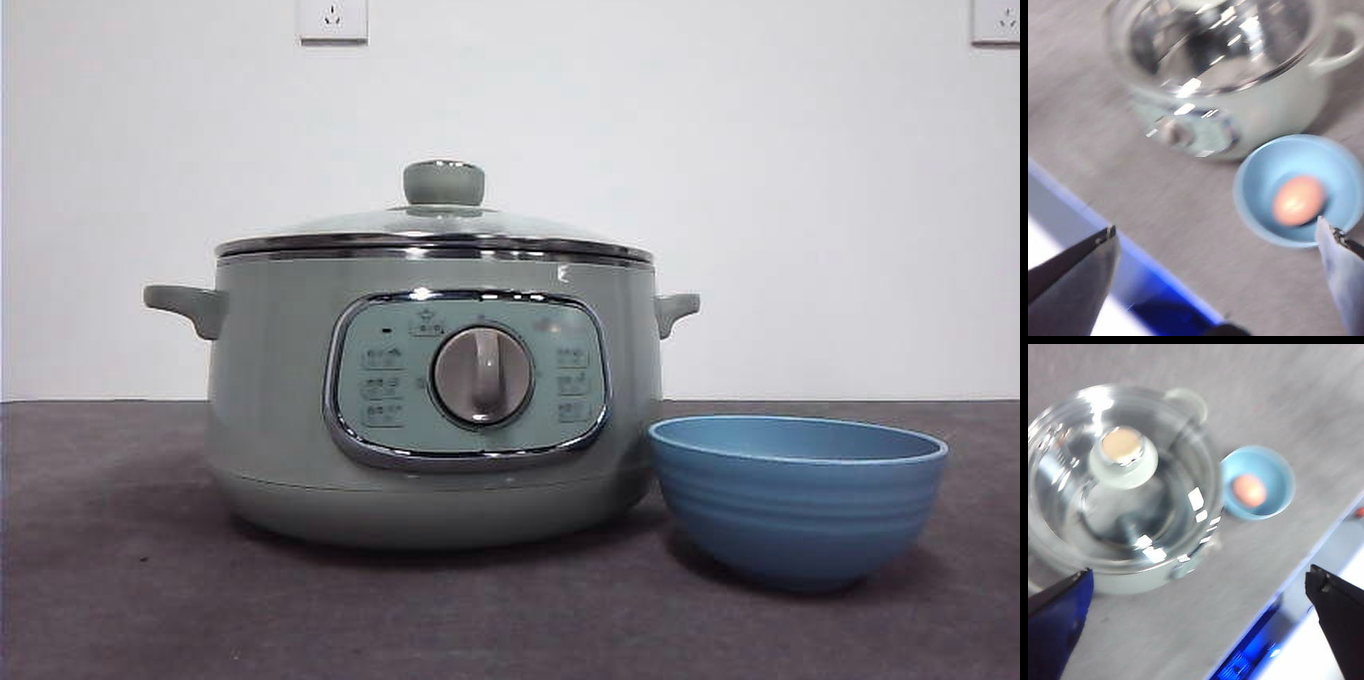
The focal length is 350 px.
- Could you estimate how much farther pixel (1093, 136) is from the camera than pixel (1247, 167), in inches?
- ~5.7 inches
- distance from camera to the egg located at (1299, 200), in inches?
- ~13.5 inches
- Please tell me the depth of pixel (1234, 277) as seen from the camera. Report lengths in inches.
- ~14.1 inches
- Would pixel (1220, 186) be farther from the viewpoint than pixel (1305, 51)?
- yes
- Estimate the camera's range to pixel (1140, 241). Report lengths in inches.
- ~15.9 inches
